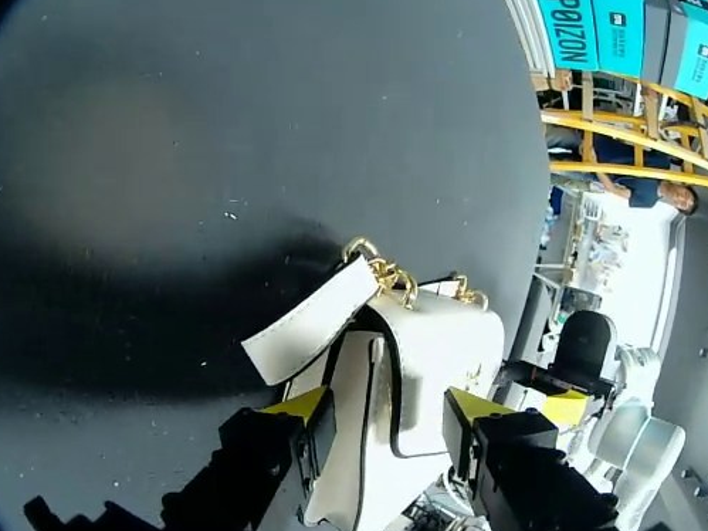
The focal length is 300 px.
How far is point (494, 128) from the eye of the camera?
10.88 inches

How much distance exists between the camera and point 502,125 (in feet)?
0.972

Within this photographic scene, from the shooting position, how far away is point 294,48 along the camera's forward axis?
0.102 metres

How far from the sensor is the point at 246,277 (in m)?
0.114

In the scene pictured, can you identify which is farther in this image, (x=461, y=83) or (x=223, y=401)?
(x=461, y=83)

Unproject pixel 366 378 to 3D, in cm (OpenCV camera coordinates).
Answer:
(0.4, 4.2, 10.7)

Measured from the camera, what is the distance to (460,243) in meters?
0.259

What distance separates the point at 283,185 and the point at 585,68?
107.5 cm

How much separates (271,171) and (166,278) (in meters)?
0.057

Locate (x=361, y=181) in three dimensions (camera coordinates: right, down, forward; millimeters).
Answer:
(3, -43, 150)

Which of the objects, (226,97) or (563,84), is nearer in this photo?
(226,97)

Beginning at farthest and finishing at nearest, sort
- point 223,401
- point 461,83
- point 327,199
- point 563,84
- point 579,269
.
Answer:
point 579,269 → point 563,84 → point 461,83 → point 327,199 → point 223,401

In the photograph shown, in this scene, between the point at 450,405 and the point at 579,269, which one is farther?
the point at 579,269

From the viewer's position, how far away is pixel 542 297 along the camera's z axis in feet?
3.291

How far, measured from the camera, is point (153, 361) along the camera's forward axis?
8.8cm

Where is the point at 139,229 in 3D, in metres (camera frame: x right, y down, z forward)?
(-0.070, -0.013, 0.079)

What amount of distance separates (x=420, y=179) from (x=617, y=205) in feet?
18.043

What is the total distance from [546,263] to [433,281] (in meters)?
4.922

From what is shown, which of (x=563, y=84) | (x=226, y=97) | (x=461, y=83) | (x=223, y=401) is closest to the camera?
(x=226, y=97)

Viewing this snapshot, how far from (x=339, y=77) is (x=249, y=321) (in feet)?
0.385

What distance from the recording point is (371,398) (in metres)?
0.106

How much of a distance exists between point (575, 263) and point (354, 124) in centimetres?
515.3

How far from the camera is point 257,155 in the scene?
4.19 inches
